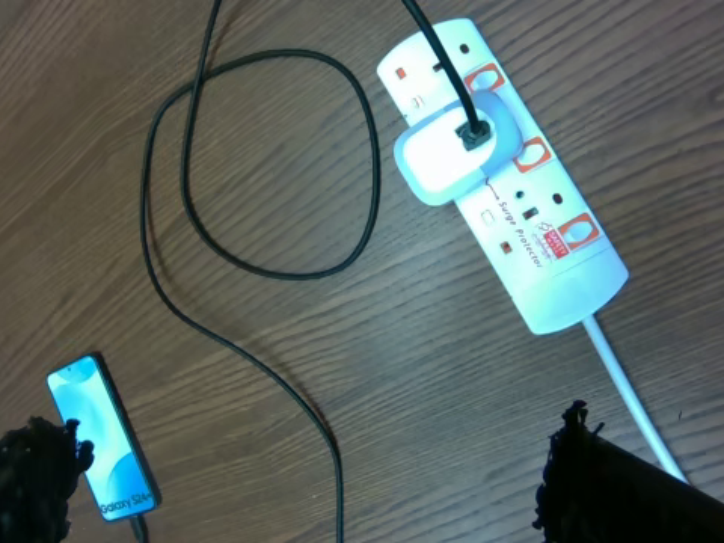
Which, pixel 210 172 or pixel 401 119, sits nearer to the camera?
pixel 401 119

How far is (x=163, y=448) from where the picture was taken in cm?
43.8

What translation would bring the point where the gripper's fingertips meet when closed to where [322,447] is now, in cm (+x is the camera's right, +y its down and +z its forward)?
(-2.4, 10.7, 29.8)

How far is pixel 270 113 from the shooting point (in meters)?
0.373

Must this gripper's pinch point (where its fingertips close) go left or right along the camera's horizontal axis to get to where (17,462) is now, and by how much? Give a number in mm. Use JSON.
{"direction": "left", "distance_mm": 44}

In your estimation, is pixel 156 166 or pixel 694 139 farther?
pixel 156 166

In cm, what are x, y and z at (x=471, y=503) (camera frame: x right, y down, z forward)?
(7.8, 16.8, 36.4)

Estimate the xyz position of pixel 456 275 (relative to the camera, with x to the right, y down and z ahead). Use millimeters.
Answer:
(64, 3, 349)

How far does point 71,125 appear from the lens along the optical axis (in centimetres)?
42.8

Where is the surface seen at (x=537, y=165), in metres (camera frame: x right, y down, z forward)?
(0.105, -0.064, 0.306)

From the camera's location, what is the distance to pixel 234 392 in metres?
0.410

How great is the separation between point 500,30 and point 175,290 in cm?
31.8

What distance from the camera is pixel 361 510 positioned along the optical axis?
38.9cm

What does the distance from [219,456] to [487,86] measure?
36.1 centimetres

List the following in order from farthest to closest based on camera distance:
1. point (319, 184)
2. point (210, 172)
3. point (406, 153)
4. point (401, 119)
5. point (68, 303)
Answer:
point (68, 303) → point (210, 172) → point (319, 184) → point (401, 119) → point (406, 153)

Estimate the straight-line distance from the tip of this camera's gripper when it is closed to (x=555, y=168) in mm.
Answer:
263

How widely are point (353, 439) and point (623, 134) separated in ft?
0.921

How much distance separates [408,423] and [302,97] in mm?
257

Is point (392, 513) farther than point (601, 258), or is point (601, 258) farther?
point (392, 513)

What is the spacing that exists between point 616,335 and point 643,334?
0.015 metres

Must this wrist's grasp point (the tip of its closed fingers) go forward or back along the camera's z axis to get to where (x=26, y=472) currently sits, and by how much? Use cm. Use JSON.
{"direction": "back", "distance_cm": 2.1}

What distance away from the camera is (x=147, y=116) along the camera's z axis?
0.404 metres

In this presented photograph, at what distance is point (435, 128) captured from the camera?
0.936 feet

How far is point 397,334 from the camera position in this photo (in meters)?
0.365

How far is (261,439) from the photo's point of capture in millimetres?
407

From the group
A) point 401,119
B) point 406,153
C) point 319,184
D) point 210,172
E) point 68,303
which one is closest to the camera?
point 406,153

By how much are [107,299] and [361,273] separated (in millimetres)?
248
